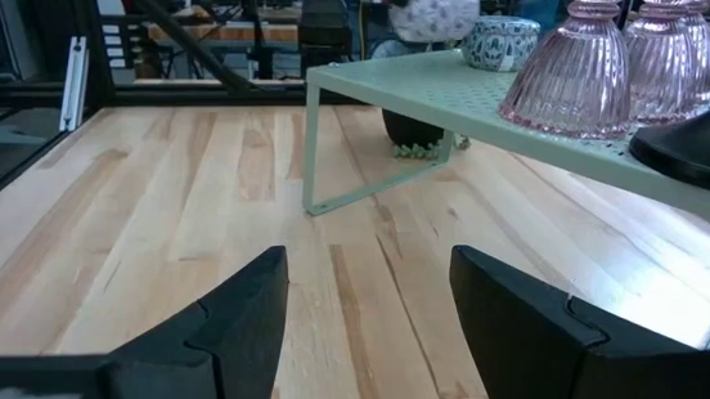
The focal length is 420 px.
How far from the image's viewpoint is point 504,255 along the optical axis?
1.183 ft

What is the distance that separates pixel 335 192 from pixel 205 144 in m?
0.209

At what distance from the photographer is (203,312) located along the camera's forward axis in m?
0.069

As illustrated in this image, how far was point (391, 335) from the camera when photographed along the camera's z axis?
27.5 cm

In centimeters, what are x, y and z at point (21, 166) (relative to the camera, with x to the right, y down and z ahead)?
(-37.8, -3.7, 45.7)

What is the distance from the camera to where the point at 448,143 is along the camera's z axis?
524mm

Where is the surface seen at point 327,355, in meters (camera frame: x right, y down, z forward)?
(-0.017, 0.096, 0.257)

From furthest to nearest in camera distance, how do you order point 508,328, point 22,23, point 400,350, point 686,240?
point 22,23 > point 686,240 > point 400,350 > point 508,328

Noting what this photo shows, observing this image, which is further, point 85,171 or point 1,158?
point 1,158

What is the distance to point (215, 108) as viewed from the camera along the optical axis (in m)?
0.676

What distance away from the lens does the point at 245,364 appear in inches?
2.72

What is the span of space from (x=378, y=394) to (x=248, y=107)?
559 mm

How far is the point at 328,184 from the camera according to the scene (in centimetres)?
46.0

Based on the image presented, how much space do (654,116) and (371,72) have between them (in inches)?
7.47

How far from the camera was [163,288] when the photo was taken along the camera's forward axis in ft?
0.984

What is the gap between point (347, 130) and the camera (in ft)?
2.027

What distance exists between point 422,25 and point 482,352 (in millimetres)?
249

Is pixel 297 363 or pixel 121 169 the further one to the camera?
pixel 121 169

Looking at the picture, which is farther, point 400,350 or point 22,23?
point 22,23

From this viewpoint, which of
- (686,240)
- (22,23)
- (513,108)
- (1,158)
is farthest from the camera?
(22,23)

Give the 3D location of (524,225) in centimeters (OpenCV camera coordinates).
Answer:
(16.0, 2.5, 40.5)

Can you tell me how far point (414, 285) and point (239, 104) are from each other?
0.498 metres

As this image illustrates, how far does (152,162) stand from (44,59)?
3.108 m
